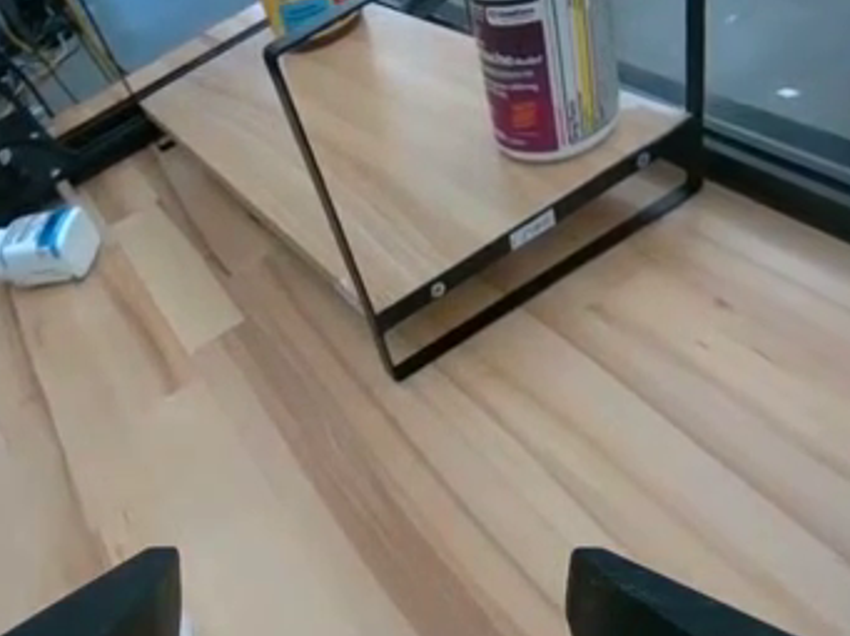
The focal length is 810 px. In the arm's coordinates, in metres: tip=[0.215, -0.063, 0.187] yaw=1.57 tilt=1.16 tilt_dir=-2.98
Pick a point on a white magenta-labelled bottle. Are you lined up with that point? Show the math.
White magenta-labelled bottle: pixel (544, 66)
Where the gripper would land if lowered straight down: below the image
Error right in the image ≈ 0.074 m
Error up in the image ≈ 0.326 m
Image right, in the arm's axes = (cos(yaw), sin(yaw)) = (cos(1.57), sin(1.57)) = (0.001, 1.000)
Image up, in the arm's axes = (-sin(yaw), cos(yaw)) = (-1.000, 0.001)
Move = error right × image right + error up × image up = 0.074 × (0.001, 1.000) + 0.326 × (-1.000, 0.001) = (-0.326, 0.074) m
Goal = tip + move = (0.215, -0.063) + (-0.326, 0.074) = (-0.111, 0.011) m
Length of the move = √((-0.326)² + 0.074²) = 0.334 m
Lined up (within 0.02 m)? 0.334 ≥ 0.02, so no
